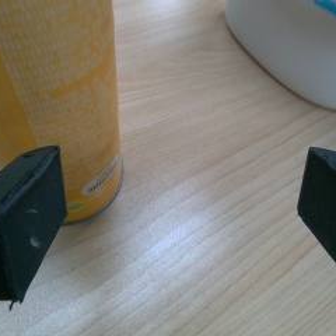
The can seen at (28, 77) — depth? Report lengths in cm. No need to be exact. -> About 9cm
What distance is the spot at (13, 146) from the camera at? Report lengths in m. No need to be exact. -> About 0.10m
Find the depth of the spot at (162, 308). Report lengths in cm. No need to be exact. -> About 15cm
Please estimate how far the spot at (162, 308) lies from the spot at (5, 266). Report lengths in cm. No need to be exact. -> About 10cm
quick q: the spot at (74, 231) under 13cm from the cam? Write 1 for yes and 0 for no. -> 0
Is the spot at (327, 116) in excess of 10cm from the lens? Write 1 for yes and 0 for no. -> 1
